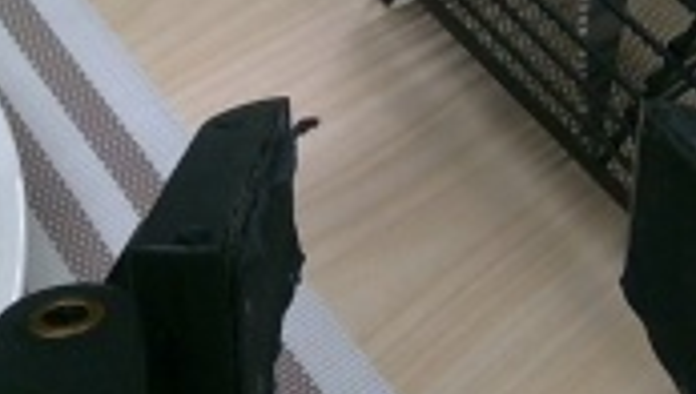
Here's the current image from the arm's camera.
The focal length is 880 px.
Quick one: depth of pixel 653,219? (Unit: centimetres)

~9.4 centimetres.

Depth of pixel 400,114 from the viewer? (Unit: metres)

~0.271 metres.

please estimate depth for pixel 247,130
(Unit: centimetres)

~9.6 centimetres.

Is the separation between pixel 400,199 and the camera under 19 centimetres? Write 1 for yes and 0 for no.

0

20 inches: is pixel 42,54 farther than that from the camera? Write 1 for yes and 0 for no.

0

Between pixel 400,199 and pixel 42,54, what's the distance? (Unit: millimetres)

~116 millimetres.

